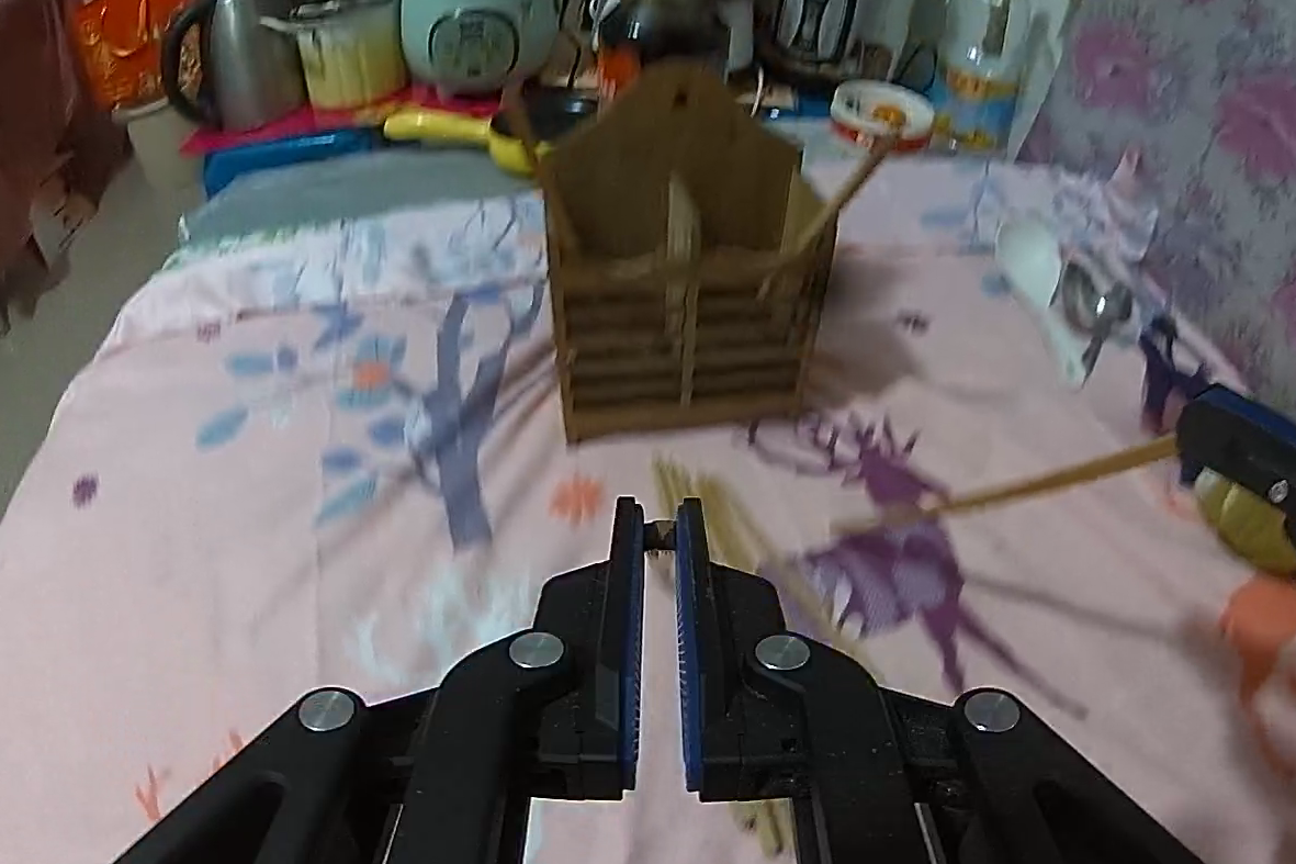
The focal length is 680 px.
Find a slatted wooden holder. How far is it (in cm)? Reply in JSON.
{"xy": [689, 239], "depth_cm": 32.4}
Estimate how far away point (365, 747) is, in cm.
6.2
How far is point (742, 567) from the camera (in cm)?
31.9
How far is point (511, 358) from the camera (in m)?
0.42
